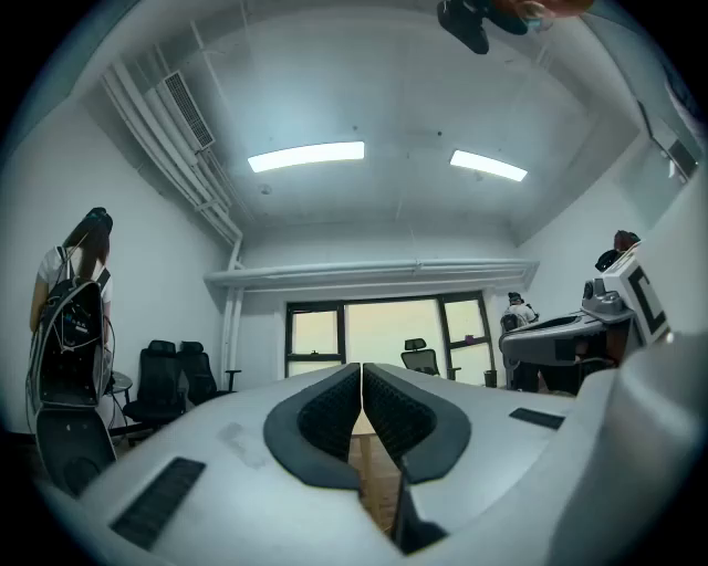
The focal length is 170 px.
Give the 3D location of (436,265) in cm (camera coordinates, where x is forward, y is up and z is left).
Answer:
(204.9, 21.7, -102.5)

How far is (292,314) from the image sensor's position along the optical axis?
2.602m

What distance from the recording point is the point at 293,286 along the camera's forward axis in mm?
2428

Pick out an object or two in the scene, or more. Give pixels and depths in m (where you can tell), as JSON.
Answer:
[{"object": "chair", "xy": [419, 356], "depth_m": 2.165}, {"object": "backpack", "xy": [72, 299]}]

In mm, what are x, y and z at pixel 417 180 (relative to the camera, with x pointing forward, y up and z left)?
(2103, 1463, -860)

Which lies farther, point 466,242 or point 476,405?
point 466,242

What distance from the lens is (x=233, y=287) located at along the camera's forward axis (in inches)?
87.72

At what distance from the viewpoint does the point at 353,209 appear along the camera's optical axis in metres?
2.616

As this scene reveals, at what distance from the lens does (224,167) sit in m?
1.561

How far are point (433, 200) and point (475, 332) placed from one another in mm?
2324

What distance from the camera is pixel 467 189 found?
2157 millimetres

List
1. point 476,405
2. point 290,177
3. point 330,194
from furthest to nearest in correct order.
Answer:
point 330,194 > point 290,177 > point 476,405

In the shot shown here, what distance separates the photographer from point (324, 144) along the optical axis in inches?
49.62

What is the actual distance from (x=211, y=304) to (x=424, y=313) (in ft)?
10.912

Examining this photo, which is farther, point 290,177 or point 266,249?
point 266,249

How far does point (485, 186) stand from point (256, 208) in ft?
12.247

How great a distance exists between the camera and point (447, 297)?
8.688ft

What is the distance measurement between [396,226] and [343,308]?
1624mm
